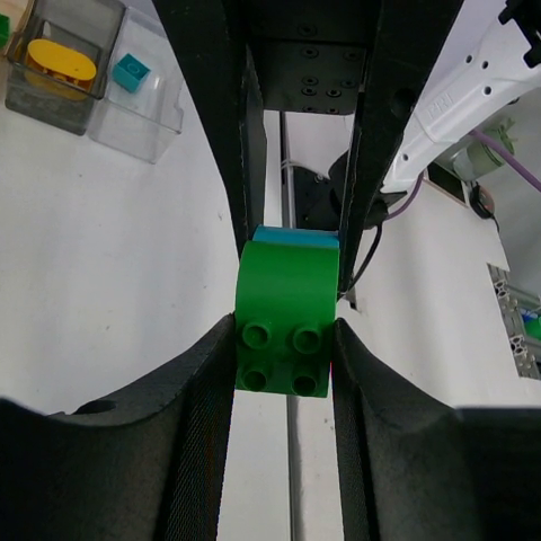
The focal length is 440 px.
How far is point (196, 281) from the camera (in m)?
0.476
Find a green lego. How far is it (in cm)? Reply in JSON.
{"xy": [283, 327], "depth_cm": 13.7}
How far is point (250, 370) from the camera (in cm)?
13.8
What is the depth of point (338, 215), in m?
0.570
